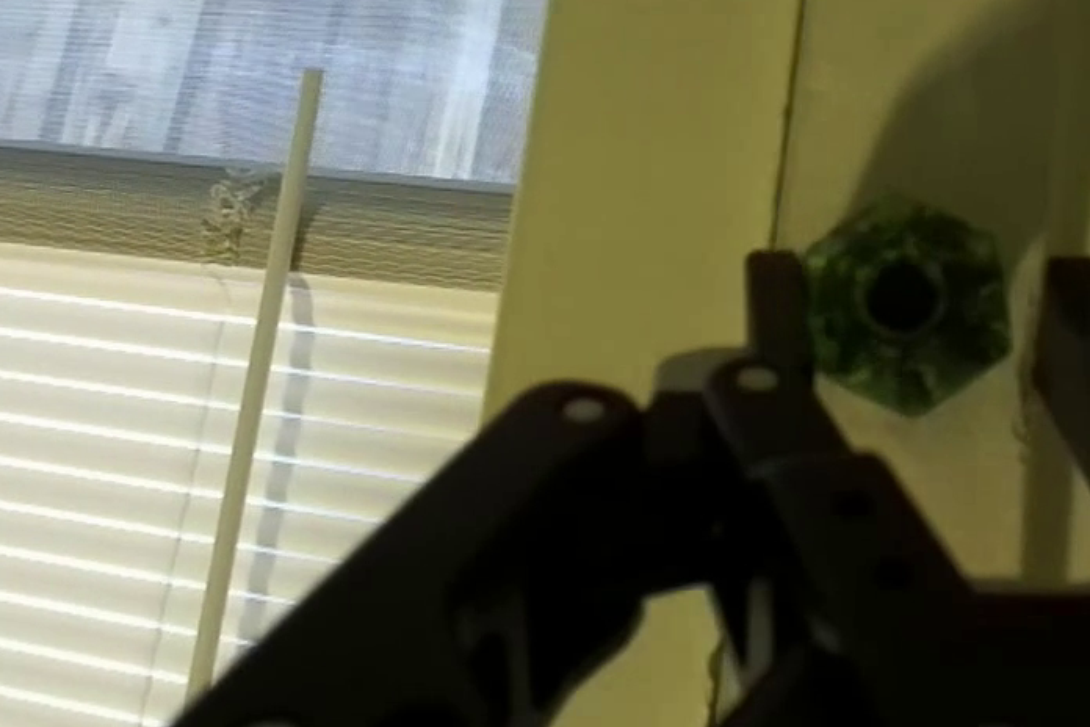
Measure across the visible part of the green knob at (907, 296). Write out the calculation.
Physical span ≈ 2.9 cm
Opposite edges: (900, 197), (916, 414)
Span in pixels = √((916 − 900)² + (414 − 197)²) = 218 px
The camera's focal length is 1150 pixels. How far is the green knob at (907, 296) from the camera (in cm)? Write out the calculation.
Distance = focal length × physical span ÷ span in pixels = 1150 × 2.9 ÷ 218 = 15.3 cm
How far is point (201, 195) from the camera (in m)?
0.555
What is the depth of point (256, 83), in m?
0.610
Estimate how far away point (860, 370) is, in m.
0.153
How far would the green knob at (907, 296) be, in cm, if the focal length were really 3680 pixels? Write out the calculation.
Distance = focal length × physical span ÷ span in pixels = 3680 × 2.9 ÷ 218 = 49.0 cm
